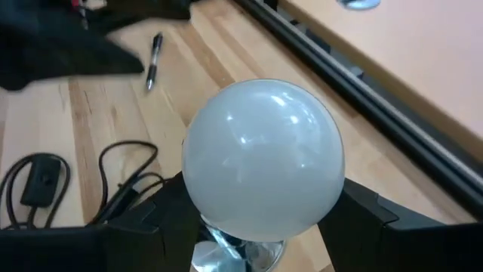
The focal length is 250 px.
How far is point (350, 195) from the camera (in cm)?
7.7
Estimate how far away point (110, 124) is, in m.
0.332
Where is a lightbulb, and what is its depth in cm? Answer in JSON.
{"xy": [263, 158], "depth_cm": 7.0}
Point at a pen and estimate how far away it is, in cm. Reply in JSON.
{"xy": [152, 72], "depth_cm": 37.3}
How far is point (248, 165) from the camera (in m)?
0.070
